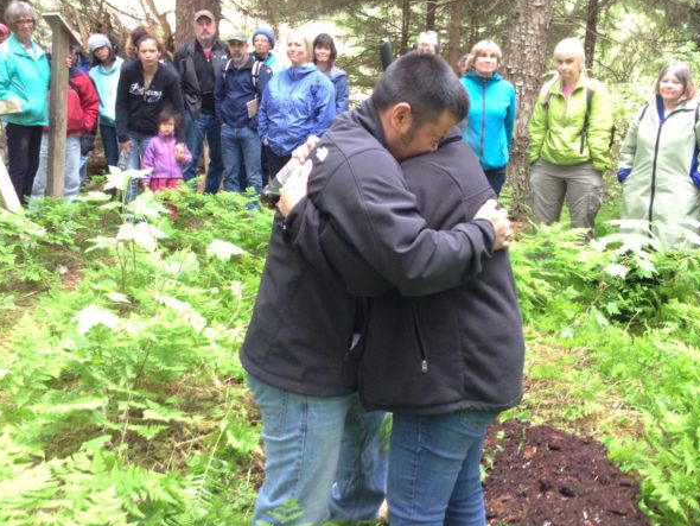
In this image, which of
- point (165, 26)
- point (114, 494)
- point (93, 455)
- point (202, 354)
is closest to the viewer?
point (114, 494)

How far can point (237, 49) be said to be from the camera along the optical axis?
23.5ft

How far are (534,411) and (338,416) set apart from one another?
1925mm

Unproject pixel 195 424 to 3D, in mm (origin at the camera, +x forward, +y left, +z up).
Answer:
(3423, 769, -800)

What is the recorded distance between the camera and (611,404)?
376cm

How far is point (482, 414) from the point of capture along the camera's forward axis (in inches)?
77.7

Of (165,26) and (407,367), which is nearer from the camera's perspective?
(407,367)

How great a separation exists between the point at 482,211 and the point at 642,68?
1065 cm

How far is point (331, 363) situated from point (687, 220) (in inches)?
164

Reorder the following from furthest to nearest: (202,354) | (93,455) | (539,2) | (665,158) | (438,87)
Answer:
(539,2), (665,158), (202,354), (93,455), (438,87)

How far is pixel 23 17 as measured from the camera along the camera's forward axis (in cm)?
615

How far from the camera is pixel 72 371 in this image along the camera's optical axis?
139 inches

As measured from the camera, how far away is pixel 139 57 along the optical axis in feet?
21.4

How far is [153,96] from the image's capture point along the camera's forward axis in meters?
6.57

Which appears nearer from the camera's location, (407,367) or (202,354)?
(407,367)

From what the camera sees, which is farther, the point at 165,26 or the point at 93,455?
the point at 165,26

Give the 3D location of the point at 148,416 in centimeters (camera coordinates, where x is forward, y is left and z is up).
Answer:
(308, 90, -68)

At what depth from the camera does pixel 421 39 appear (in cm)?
626

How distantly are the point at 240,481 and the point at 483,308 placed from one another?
1.66 m

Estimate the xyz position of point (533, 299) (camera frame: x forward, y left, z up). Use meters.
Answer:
(5.03, -1.38, -0.27)

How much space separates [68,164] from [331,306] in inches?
224

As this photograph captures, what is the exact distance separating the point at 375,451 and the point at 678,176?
3765mm

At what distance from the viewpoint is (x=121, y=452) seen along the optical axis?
3080 millimetres
